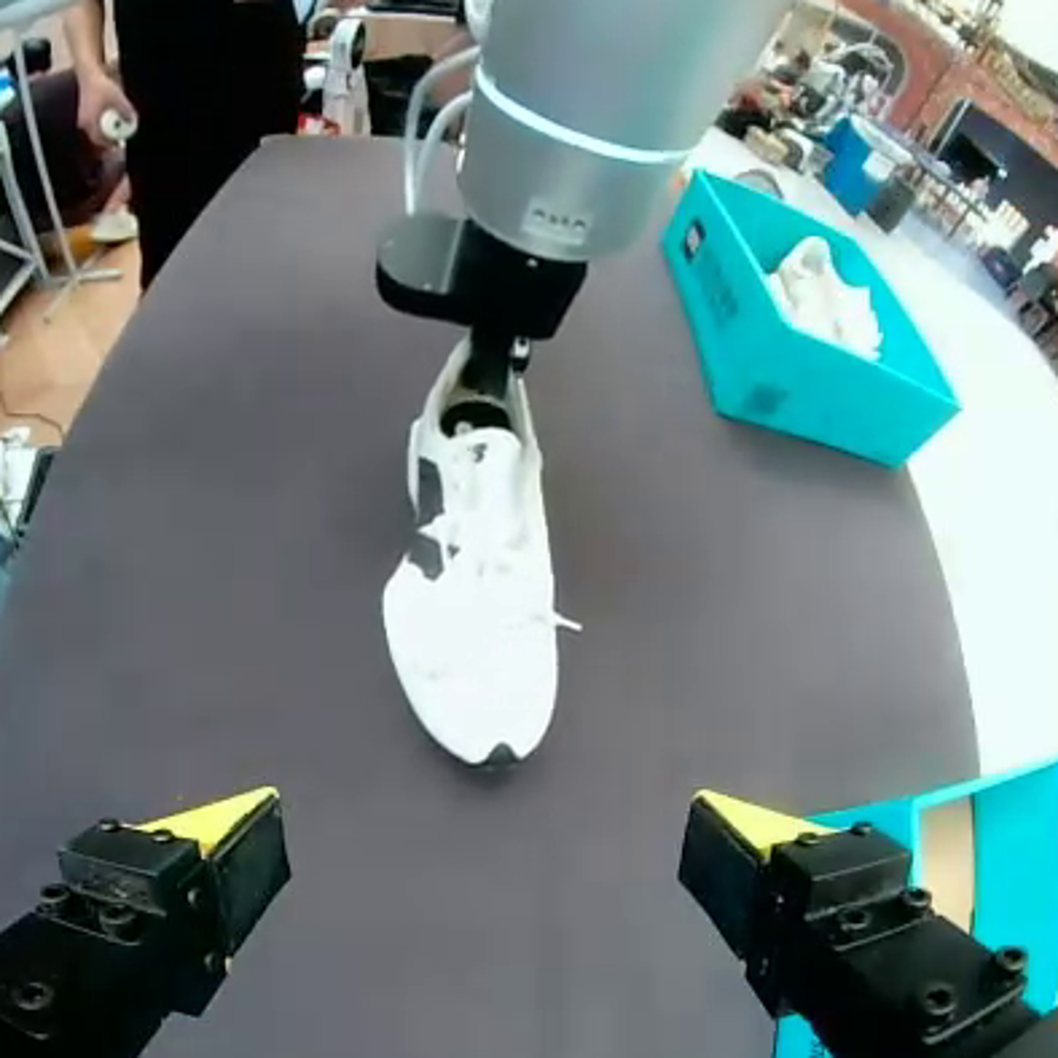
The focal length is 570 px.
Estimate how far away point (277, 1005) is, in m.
0.278
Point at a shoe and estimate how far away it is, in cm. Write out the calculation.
Location: (468, 600)
Endpoints: (394, 573), (546, 539)
Size in pixels = √((546 - 394)² + (573 - 539)²) = 156 px
Real size ≈ 10.0 cm
Distance from the camera = focal length × real size / size in pixels = 570 × 10.0 / 156 = 36.5 cm
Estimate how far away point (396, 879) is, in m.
0.329
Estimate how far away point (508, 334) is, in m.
0.310
